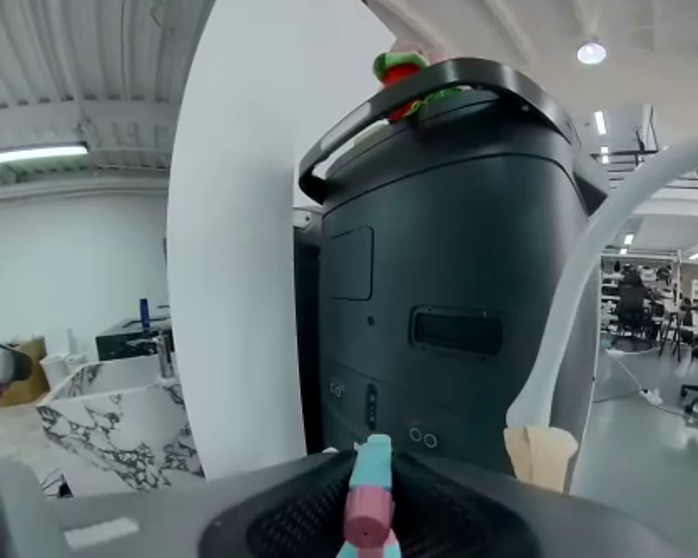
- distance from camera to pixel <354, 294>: 493 mm
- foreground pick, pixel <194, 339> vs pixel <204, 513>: Pixel <204, 513>
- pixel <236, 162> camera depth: 484 mm
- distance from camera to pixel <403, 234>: 408 mm
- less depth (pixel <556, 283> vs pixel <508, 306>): Pixel <556, 283>
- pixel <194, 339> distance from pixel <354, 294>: 311 mm
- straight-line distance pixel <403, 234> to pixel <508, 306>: 201 mm
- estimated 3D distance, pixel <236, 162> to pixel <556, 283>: 568 mm
